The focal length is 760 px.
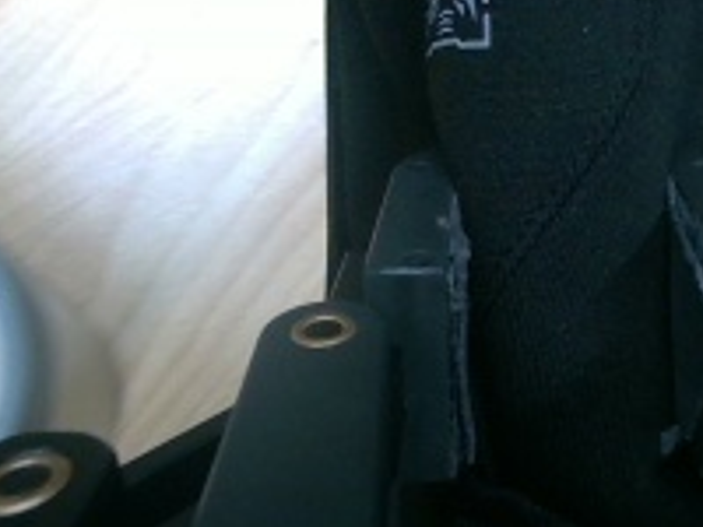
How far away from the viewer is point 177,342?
0.238m

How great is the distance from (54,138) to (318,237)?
85 millimetres

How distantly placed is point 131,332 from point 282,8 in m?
0.114

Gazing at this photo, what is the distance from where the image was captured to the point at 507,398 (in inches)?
3.73

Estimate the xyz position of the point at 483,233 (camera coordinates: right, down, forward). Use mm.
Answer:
(16, -4, 92)

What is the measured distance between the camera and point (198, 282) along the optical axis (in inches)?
9.51

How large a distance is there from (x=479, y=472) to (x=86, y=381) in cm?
14.7

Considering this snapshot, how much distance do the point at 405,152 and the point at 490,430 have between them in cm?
3.9

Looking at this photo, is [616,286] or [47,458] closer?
[47,458]

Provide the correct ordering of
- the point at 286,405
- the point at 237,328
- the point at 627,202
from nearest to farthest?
the point at 286,405
the point at 627,202
the point at 237,328

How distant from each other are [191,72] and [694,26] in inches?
7.66

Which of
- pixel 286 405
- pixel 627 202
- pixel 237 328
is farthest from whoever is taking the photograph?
pixel 237 328

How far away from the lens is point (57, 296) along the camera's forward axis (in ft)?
0.792

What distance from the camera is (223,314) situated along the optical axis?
24.0cm

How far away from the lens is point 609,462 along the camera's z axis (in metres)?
0.093

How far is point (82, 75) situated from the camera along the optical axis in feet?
0.835

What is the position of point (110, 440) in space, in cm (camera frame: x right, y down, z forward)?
(-6.6, 5.0, 23.4)

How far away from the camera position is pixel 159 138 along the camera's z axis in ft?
0.822

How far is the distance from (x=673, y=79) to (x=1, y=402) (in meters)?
0.127

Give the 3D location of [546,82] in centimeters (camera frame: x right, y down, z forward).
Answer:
(2.3, -2.1, 8.6)

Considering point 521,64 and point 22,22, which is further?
point 22,22

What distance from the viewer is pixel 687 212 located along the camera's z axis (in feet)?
0.276

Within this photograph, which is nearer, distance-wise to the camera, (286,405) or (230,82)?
(286,405)
